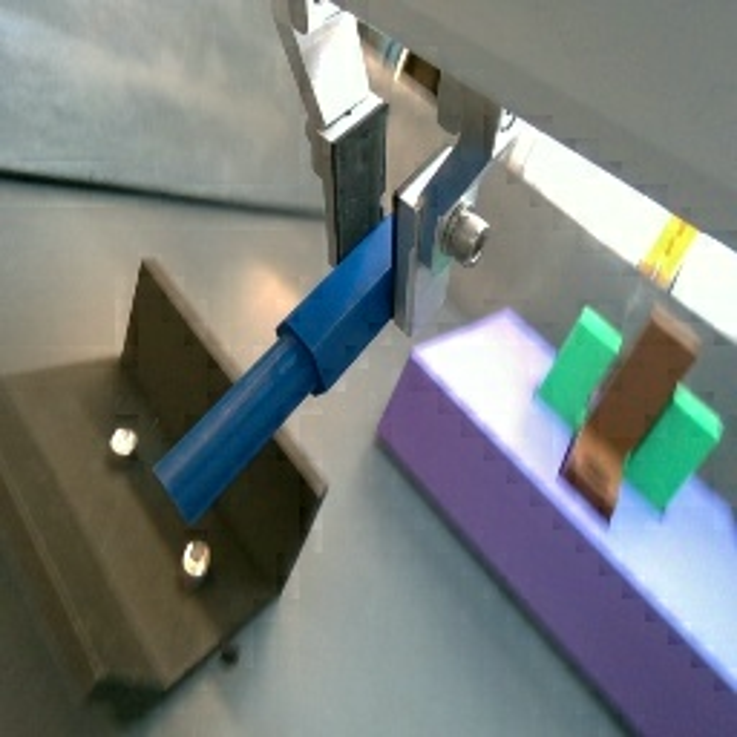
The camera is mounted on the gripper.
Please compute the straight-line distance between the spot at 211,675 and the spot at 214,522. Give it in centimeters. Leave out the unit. 4.6
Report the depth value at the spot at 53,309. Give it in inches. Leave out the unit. 9.0
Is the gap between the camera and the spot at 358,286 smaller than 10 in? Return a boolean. True
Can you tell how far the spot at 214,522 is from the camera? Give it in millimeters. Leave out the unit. 186
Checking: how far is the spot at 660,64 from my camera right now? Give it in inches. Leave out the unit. 2.2
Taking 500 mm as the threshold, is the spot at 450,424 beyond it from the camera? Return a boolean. False
